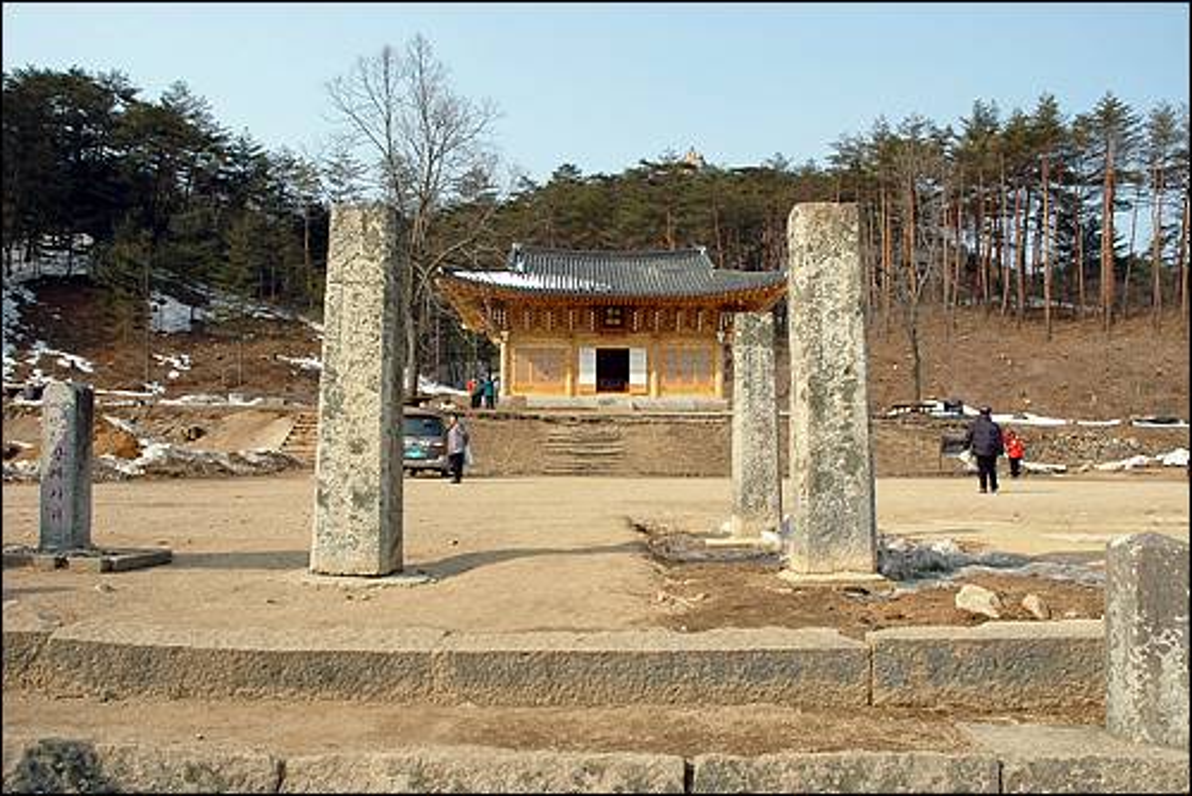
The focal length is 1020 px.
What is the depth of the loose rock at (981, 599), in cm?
676.2
